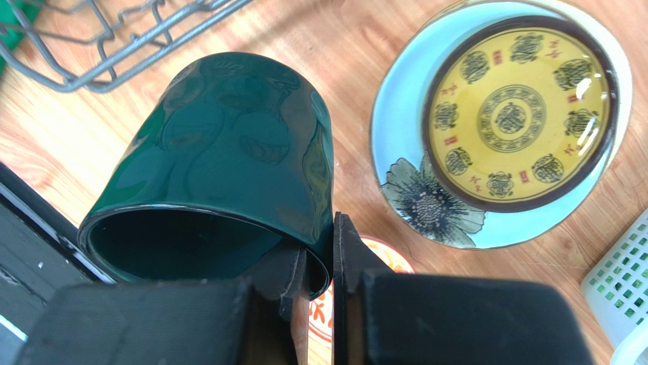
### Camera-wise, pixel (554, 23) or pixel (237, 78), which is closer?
Pixel (237, 78).

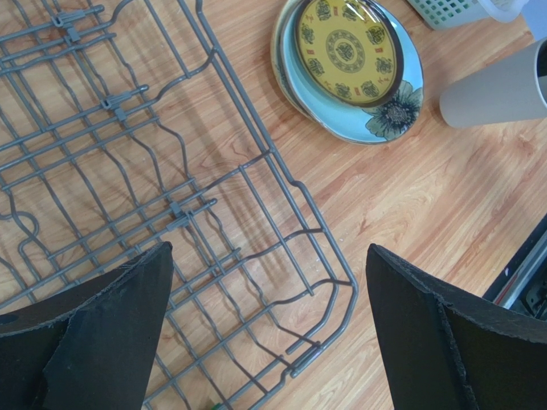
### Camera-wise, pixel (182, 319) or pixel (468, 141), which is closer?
Pixel (182, 319).

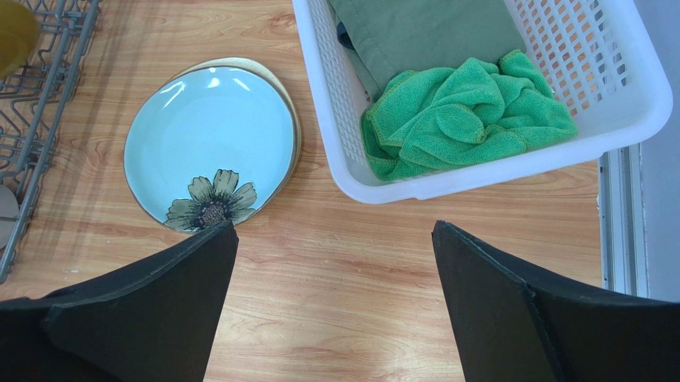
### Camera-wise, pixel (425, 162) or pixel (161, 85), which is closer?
Pixel (425, 162).

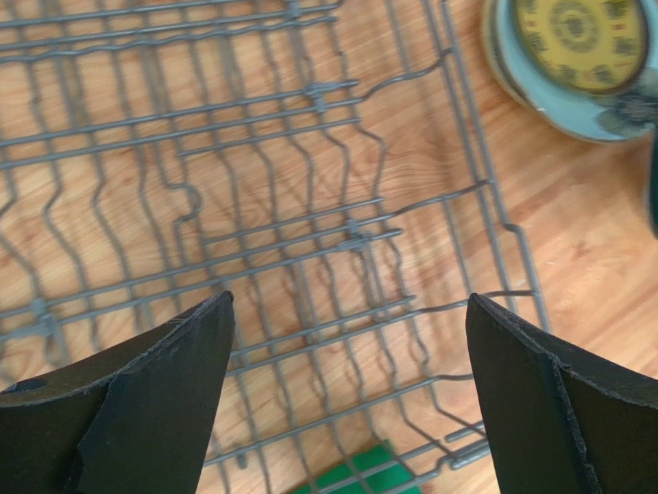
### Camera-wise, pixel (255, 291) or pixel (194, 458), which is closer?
Pixel (194, 458).

